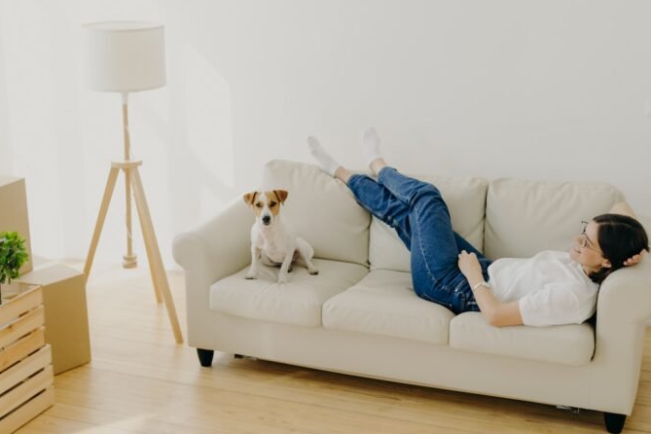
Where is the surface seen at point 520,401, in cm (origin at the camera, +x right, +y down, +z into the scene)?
(75, 71, 347)

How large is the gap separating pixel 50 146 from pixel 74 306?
1505mm

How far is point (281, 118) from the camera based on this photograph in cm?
443

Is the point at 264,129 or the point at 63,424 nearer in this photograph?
the point at 63,424

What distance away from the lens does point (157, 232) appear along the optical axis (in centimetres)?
479

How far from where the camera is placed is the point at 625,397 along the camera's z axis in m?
3.14

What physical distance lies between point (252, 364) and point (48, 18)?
2.25m

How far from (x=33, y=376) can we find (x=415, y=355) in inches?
56.8

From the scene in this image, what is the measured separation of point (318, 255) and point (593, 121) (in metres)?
1.34

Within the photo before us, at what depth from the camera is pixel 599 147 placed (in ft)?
13.0

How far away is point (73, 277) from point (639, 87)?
2.54m

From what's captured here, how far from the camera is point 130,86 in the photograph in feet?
12.6

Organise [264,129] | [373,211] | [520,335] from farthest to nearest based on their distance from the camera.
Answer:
[264,129] → [373,211] → [520,335]

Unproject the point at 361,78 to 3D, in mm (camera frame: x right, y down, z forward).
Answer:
(171, -664, 4250)

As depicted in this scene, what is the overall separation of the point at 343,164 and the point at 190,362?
1.27m

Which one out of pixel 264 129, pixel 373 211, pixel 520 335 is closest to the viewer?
pixel 520 335

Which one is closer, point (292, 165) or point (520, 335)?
point (520, 335)

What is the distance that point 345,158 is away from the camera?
4356mm

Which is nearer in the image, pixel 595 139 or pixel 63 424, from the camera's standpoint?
pixel 63 424

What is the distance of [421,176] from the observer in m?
3.89

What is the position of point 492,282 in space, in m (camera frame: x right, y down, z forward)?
(0.62, 0.25, 3.36)

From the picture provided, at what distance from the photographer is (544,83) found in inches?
157

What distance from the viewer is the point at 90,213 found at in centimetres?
488
